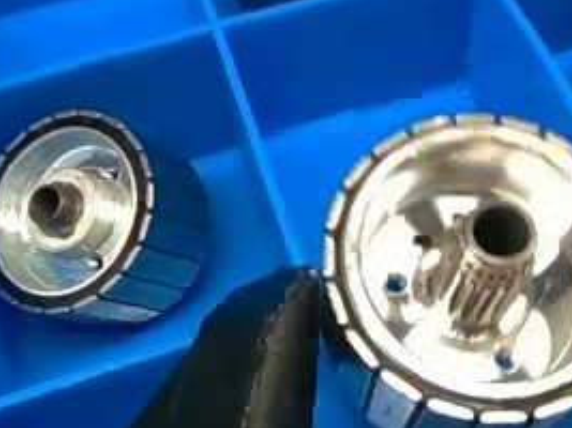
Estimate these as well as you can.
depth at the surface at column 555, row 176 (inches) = 4
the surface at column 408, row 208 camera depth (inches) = 4
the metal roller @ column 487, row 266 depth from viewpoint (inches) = 4
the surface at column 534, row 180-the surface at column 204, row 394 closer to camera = surface at column 204, row 394
